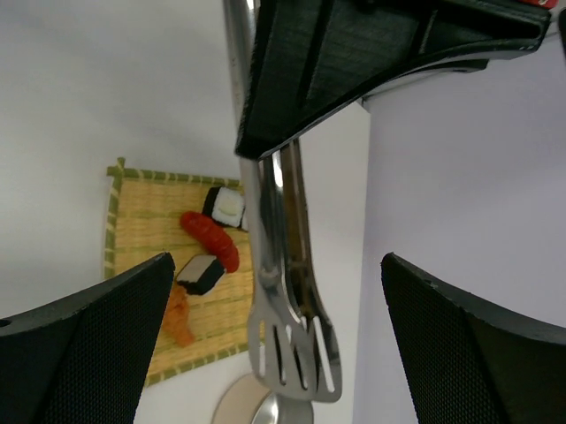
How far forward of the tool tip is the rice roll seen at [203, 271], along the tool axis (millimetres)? Roughly 102 mm.
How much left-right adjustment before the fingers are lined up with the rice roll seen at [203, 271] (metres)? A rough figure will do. That's 0.08 m to the left.
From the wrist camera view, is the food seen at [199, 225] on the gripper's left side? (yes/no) yes
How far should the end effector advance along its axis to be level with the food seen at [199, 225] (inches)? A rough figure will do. That'd be 6 in.
